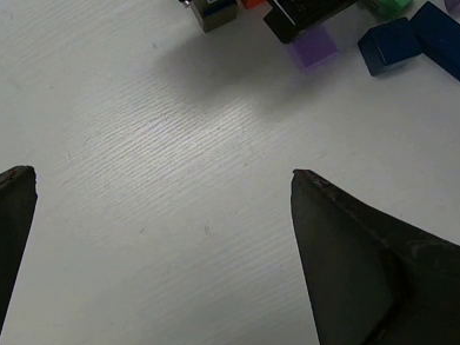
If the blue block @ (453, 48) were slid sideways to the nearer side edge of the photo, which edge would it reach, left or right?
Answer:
Right.
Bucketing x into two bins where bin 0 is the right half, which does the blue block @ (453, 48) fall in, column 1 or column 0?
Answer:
Column 0.
